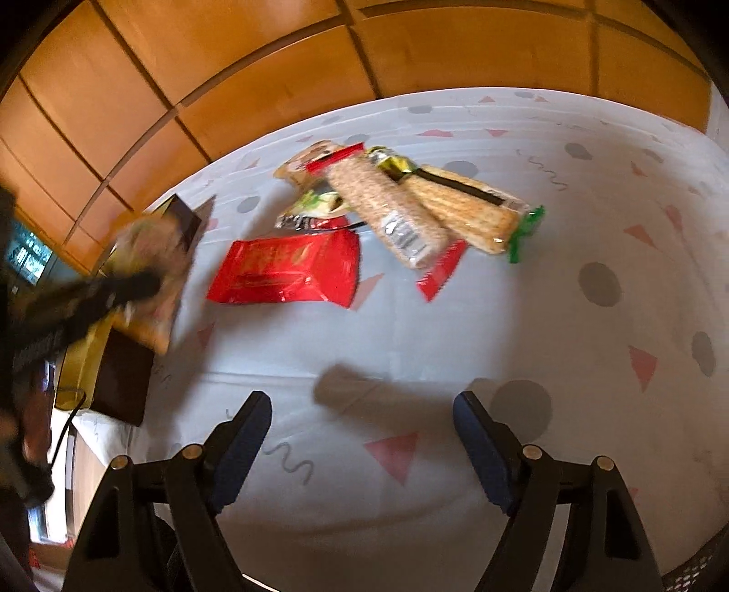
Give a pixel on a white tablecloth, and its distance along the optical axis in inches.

(546,318), 5.0 inches

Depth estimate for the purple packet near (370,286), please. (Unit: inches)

I'd need a view that shows the purple packet, and this one doesn't.

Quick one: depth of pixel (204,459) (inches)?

Around 2.6 inches.

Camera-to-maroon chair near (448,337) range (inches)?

No maroon chair in view, so I can't say.

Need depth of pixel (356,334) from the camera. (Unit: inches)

Pixel (356,334) sits about 6.1 inches away.

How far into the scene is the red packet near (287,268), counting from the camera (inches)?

The camera is 6.7 inches from the red packet near (287,268).

